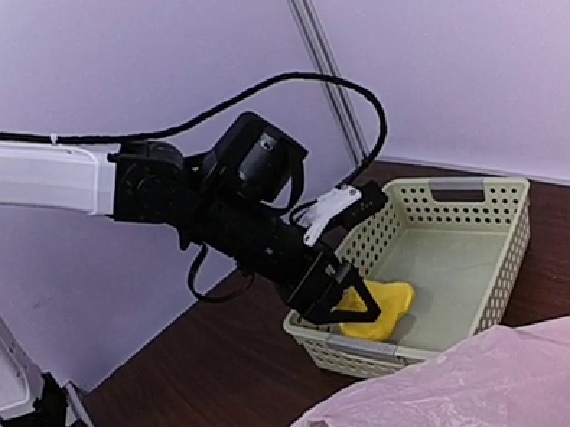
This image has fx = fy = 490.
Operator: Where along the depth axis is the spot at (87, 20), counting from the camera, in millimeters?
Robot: Approx. 671 mm.
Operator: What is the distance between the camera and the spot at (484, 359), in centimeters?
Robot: Approx. 26.5 cm.
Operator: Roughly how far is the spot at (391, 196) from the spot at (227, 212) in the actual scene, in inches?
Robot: Approx. 13.2 in.
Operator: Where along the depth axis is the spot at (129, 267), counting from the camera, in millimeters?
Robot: Approx. 772 mm.
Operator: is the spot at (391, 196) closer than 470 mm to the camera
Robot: No.
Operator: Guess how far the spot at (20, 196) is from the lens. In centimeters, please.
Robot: Approx. 37.9 cm.
